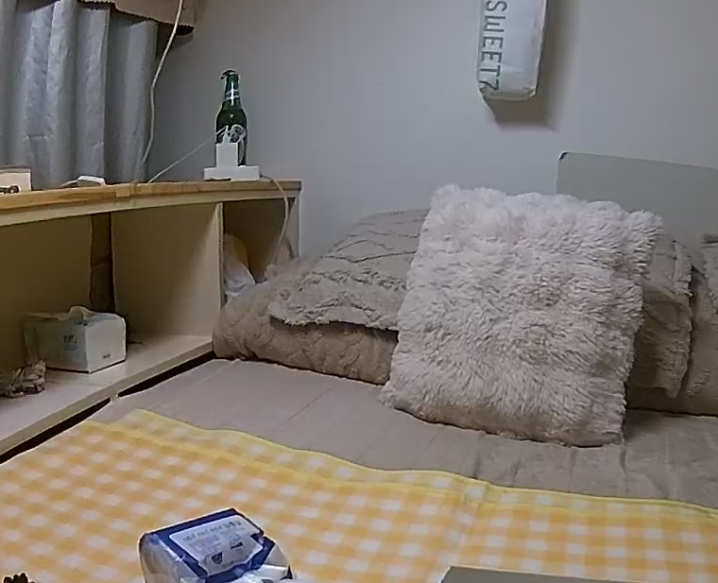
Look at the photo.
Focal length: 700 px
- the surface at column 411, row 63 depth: 1.48 meters
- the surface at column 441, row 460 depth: 0.85 meters
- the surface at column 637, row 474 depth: 0.78 meters
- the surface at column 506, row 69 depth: 1.32 meters
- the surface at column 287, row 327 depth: 1.20 meters
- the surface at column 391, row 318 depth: 1.14 meters
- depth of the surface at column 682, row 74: 1.30 meters
